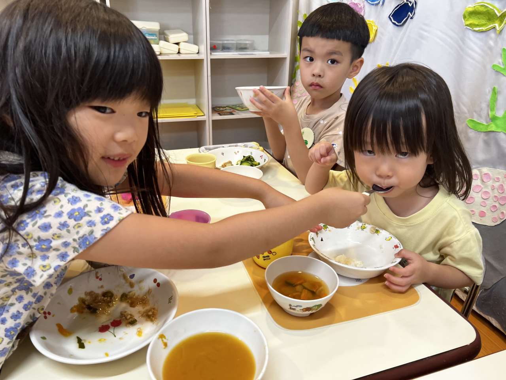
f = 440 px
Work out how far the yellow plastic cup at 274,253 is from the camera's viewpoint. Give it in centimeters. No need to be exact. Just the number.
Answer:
71
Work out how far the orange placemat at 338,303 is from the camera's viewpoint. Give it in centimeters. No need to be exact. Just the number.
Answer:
65
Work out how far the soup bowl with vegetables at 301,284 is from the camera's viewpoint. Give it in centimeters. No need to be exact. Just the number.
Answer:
67
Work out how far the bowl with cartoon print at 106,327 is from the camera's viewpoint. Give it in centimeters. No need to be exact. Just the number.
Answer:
61
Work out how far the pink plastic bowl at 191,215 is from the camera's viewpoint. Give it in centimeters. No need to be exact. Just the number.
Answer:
83
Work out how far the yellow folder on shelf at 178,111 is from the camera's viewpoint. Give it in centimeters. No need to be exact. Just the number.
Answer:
203
